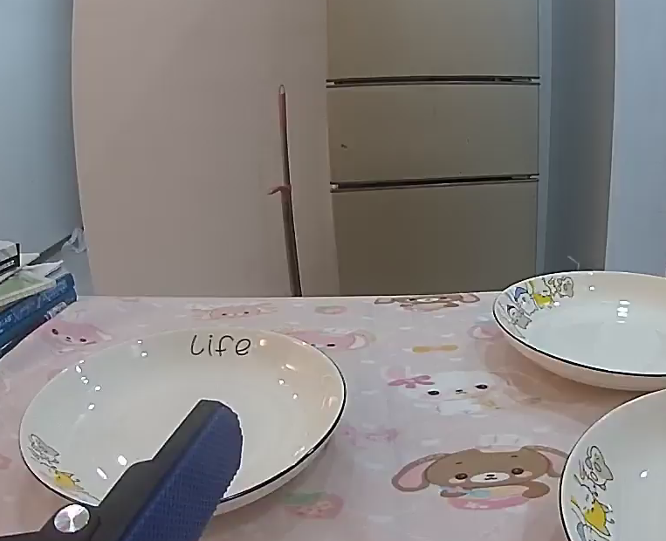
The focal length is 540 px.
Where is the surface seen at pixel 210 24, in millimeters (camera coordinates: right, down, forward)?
(-439, -785, 1610)

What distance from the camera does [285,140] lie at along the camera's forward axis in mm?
1477

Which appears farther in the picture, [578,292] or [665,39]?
[665,39]

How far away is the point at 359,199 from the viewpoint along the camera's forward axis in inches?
50.54

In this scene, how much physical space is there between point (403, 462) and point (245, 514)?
9.2 cm

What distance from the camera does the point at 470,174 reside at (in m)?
1.26

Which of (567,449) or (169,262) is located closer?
(567,449)

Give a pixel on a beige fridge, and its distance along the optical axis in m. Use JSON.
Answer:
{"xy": [432, 44], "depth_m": 1.171}

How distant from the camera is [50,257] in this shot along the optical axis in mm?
3456

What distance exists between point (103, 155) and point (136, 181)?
159 millimetres

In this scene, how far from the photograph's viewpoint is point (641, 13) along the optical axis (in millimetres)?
1185

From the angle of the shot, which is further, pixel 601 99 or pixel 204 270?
pixel 204 270

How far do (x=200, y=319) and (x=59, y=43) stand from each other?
3.68 m

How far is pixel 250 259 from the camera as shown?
182.9 centimetres

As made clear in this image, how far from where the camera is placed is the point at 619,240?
1394 millimetres

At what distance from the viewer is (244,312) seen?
515mm

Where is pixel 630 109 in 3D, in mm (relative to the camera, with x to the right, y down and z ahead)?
(809, -453, 1273)

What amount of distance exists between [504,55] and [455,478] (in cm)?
116.1
